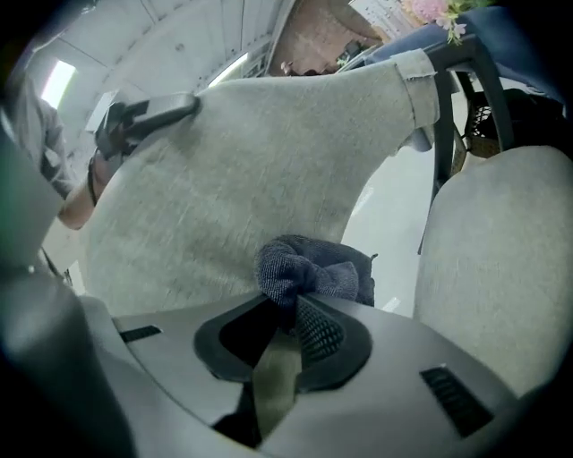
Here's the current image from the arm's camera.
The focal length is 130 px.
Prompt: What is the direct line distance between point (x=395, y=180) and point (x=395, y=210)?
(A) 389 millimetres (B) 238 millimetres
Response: (B)

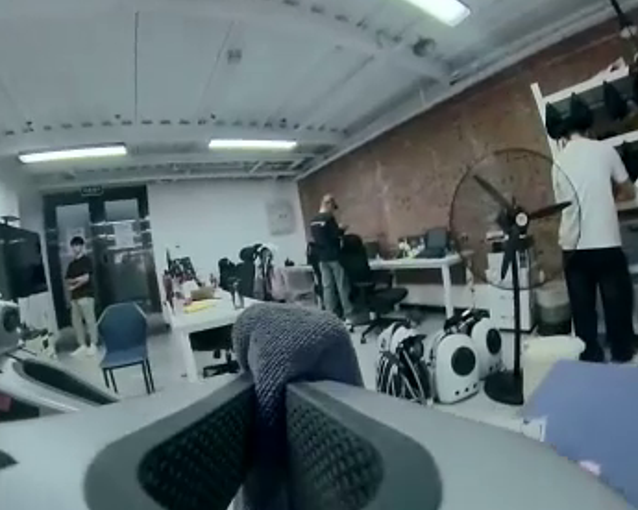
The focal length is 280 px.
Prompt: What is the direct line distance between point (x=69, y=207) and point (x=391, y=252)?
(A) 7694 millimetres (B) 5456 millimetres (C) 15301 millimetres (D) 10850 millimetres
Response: (B)

